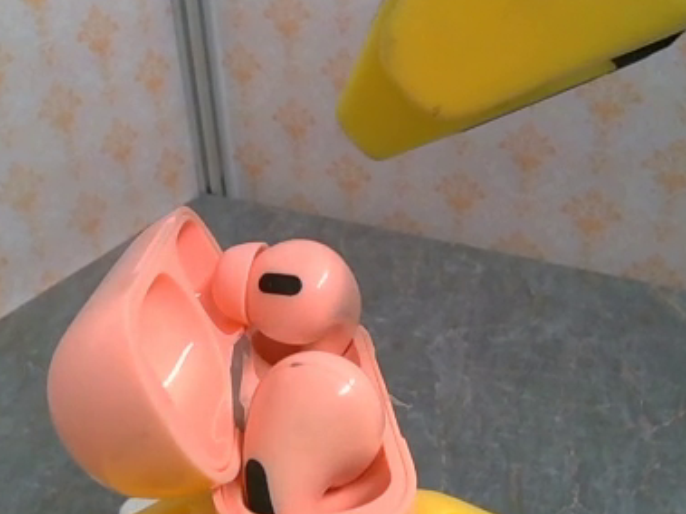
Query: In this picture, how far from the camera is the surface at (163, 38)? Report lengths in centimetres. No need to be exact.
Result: 85 cm.
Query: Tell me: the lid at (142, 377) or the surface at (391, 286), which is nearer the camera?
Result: The lid at (142, 377).
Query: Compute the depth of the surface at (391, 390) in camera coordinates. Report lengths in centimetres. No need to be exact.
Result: 57 cm.
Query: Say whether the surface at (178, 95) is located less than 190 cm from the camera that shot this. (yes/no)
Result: Yes.
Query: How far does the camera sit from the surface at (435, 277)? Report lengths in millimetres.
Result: 713 mm.
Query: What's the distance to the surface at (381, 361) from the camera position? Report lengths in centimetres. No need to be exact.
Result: 60 cm.
